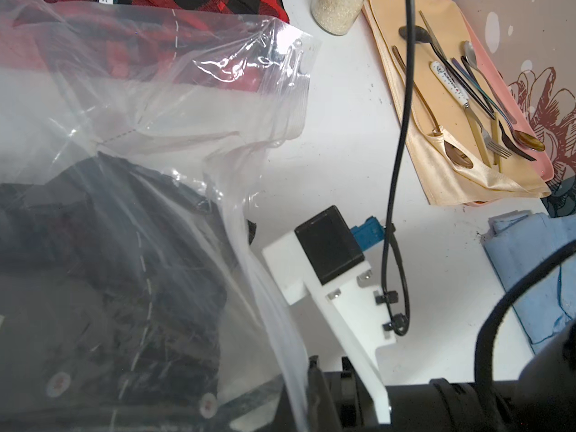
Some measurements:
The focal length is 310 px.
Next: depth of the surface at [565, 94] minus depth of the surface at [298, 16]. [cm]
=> around 6.5 centimetres
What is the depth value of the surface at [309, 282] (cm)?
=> around 14.8 centimetres
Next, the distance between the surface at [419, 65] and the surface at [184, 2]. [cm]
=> around 35.2 centimetres
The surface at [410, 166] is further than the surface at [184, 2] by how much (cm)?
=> around 8.4 centimetres
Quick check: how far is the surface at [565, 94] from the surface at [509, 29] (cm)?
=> around 14.7 centimetres
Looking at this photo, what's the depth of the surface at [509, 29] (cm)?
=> around 52.2 centimetres
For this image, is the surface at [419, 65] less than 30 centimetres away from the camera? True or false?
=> false
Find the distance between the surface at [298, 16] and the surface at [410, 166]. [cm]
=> around 24.0 centimetres
